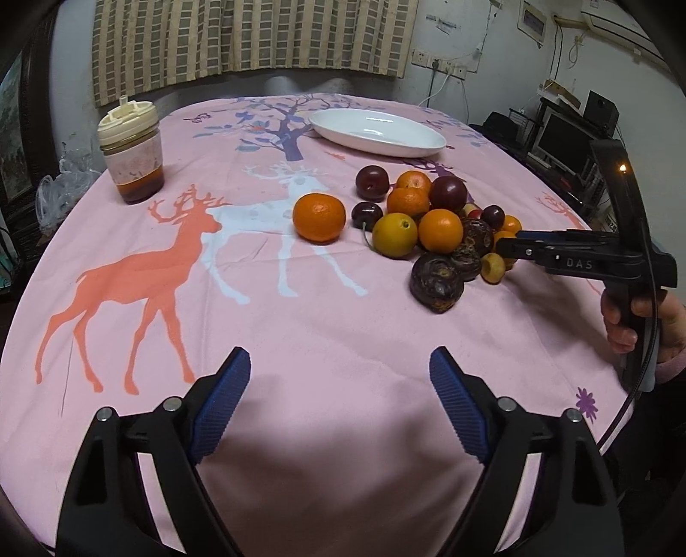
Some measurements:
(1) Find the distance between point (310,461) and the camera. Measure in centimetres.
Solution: Looks like 11.2 cm.
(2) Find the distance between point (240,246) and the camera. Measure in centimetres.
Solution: Looks like 21.0 cm.
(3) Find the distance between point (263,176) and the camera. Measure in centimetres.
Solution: Looks like 29.6 cm.
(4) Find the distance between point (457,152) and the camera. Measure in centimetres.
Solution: Looks like 46.5 cm.
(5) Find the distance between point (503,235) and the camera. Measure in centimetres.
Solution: Looks like 22.2 cm.
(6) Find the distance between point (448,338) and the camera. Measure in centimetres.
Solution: Looks like 17.2 cm.
